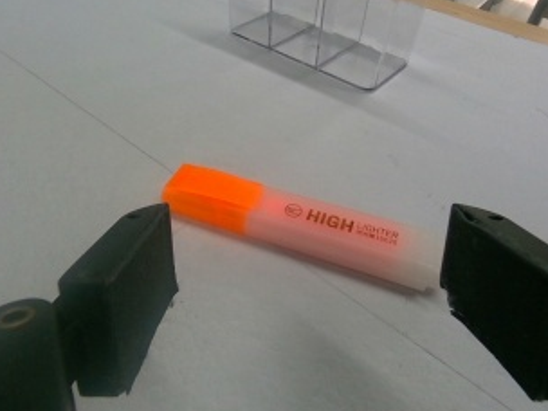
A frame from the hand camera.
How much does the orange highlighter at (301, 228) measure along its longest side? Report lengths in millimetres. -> It measures roughly 107 mm.
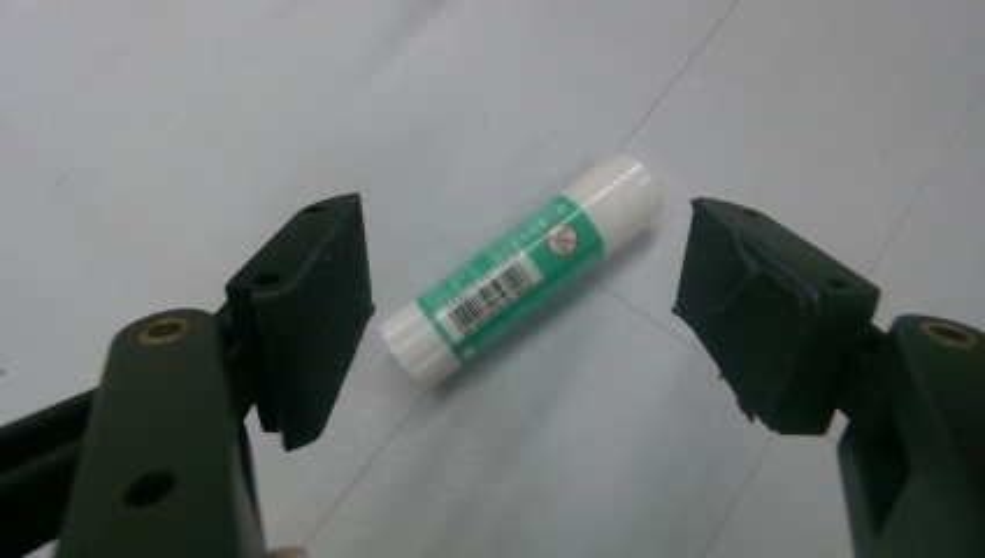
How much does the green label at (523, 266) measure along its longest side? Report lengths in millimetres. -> It measures roughly 55 mm.
